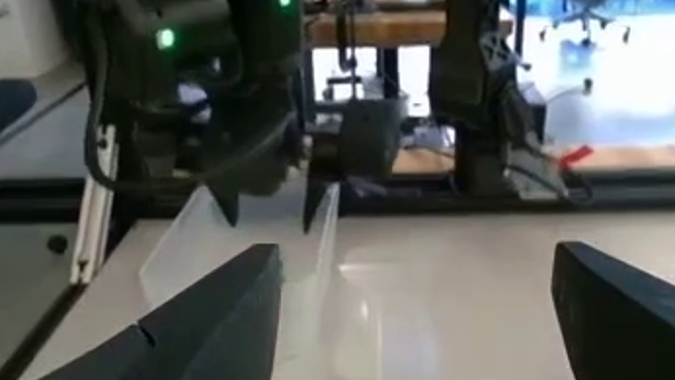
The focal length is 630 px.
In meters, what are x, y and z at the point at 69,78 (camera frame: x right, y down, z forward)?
(-1.645, -0.687, 3.978)

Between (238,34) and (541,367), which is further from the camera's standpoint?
(541,367)

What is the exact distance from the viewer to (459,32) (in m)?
0.564

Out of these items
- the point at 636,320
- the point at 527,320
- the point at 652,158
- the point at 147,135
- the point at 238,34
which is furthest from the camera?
the point at 652,158

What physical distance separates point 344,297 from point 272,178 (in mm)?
169

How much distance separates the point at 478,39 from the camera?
0.560 meters

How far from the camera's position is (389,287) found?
0.541m

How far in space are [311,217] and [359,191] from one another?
0.072 m

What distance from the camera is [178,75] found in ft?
1.200

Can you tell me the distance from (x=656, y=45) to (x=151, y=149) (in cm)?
435.6

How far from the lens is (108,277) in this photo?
1.907 feet

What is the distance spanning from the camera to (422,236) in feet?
2.012

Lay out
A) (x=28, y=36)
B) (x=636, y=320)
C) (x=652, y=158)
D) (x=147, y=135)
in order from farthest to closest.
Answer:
(x=28, y=36) > (x=652, y=158) > (x=147, y=135) > (x=636, y=320)

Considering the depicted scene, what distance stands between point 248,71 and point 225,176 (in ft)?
0.225

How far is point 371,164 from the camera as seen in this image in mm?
446

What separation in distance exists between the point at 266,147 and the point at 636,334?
324 millimetres

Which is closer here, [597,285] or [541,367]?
[597,285]

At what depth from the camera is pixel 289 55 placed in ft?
1.312

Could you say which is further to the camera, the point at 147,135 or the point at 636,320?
the point at 147,135

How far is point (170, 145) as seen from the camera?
433 millimetres

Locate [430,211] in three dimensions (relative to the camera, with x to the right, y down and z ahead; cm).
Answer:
(9.5, 2.1, 64.7)

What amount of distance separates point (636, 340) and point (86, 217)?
1.929 ft

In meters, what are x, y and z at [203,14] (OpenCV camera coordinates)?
(-0.075, -0.099, 0.359)
